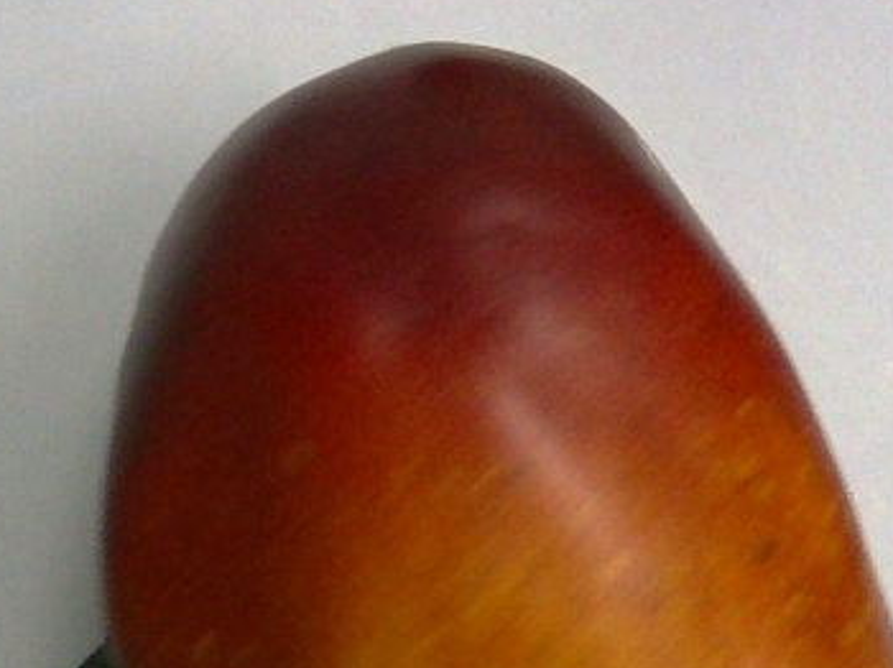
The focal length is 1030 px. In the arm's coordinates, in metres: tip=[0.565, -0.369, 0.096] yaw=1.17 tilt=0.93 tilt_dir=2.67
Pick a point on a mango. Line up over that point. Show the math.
Mango: at (501, 597)
Going straight down, the gripper lands at: (487, 647)
Gap right in the picture ~ -0.005 m
Gap up in the picture ~ -0.003 m
Picture right, in the arm's axes = (cos(yaw), sin(yaw)) = (cos(1.17), sin(1.17)) = (0.390, 0.921)
Picture up, in the arm's axes = (-sin(yaw), cos(yaw)) = (-0.921, 0.390)
Move = gap right * picture right + gap up * picture up = -0.005 * (0.390, 0.921) + (-0.003) * (-0.921, 0.390) = (0.001, -0.006) m
Target = tip + move = (0.565, -0.369) + (0.001, -0.006) = (0.566, -0.375) m
Distance to move = sqrt(0.001**2 + (-0.006)**2) = 0.006 m
Already lined up (within 0.02 m)? 0.006 < 0.02, so yes
